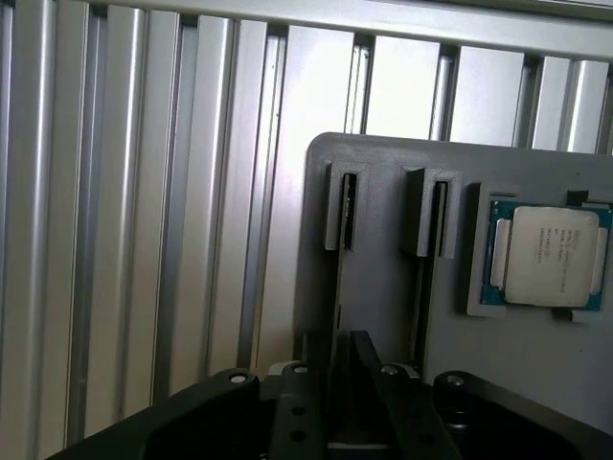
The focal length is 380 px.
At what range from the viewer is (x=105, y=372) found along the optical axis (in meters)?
0.179

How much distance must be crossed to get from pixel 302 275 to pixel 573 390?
14.0cm

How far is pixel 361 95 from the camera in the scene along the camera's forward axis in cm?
17.6

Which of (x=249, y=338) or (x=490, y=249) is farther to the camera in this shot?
(x=249, y=338)

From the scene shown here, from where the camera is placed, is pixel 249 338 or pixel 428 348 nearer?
pixel 428 348

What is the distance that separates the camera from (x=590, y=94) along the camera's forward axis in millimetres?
177

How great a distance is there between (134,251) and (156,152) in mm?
47

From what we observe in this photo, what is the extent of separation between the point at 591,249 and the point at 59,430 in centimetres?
25.8

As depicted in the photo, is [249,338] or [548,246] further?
[249,338]

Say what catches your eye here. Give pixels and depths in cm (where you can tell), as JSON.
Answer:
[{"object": "processor chip", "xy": [550, 258], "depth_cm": 15.9}, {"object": "grey holder", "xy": [383, 172], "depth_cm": 16.9}, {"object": "ram", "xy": [338, 287]}]

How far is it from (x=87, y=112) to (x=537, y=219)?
8.10 inches

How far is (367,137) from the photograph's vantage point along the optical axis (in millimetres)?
169

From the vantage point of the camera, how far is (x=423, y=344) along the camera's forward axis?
16.2 centimetres

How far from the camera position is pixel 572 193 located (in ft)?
0.554

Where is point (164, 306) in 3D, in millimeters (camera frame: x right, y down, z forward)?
(-68, 34, 181)

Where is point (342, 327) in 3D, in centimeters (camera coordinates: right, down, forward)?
(1.7, 4.3, 17.3)

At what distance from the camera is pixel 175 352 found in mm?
180

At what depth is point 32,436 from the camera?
18.0 cm
